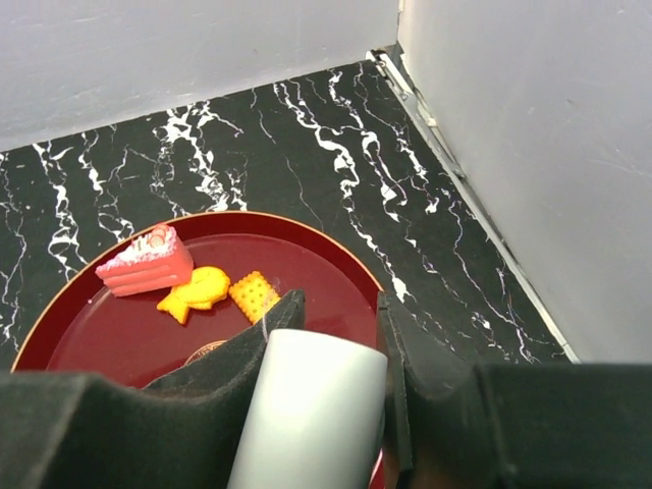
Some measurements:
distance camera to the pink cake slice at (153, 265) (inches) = 14
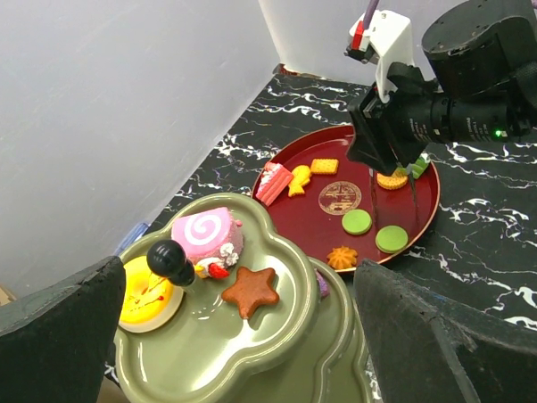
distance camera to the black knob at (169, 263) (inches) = 11
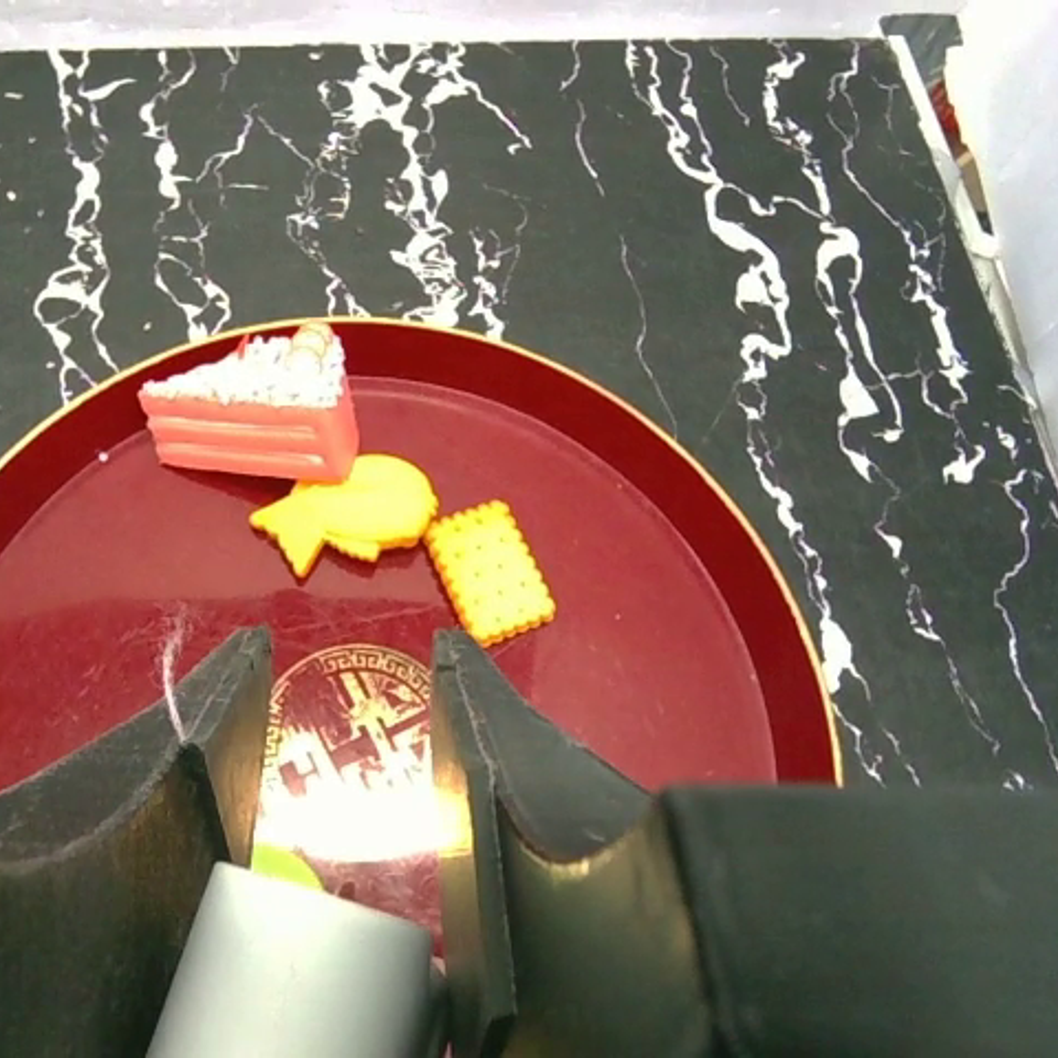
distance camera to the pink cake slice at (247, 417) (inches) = 12
